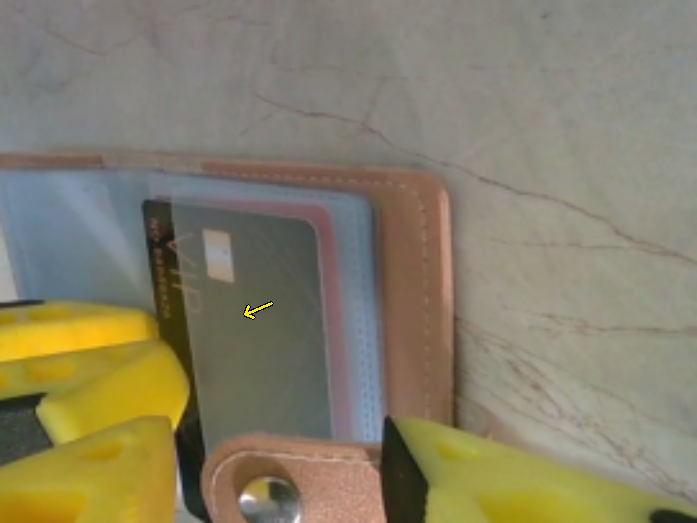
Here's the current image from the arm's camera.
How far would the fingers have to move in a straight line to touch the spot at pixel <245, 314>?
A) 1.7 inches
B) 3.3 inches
A
